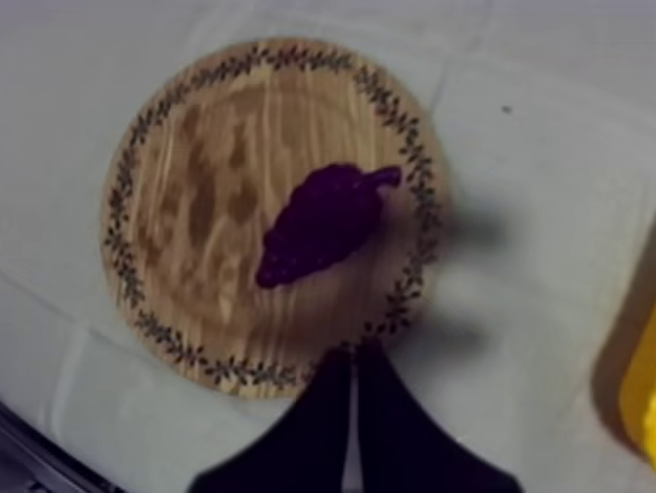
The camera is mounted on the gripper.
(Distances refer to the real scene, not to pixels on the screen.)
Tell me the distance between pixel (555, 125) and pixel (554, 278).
~128 mm
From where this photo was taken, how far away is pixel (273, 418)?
~388 mm
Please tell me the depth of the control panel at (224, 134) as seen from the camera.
not visible
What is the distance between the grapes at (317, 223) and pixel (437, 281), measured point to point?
~103 mm
